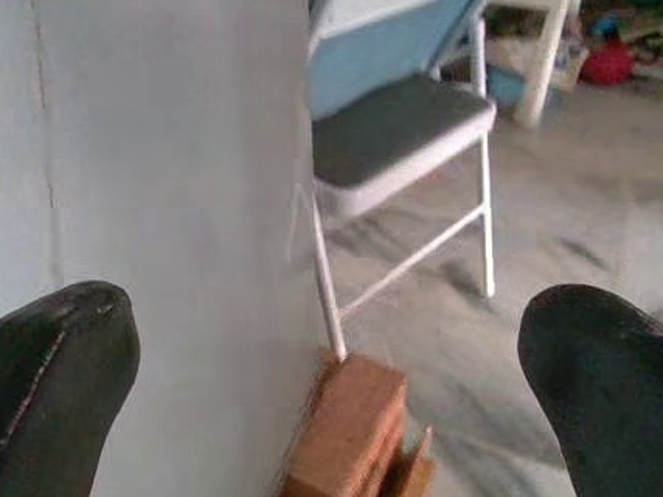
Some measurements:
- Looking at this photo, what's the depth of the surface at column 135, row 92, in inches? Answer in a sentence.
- In this image, the depth of the surface at column 135, row 92 is roughly 10.8 in.
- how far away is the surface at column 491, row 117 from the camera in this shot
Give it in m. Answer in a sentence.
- Along the camera's viewing axis, the surface at column 491, row 117 is 0.981 m out.
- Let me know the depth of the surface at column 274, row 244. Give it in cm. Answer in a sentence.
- The camera sees the surface at column 274, row 244 at a depth of 50.1 cm.
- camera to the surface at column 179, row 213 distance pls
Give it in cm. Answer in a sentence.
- The depth of the surface at column 179, row 213 is 33.3 cm.
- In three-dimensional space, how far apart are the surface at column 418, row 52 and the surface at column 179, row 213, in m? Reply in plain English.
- Straight-line distance, the surface at column 418, row 52 to the surface at column 179, row 213: 0.723 m.
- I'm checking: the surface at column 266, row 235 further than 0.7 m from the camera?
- no
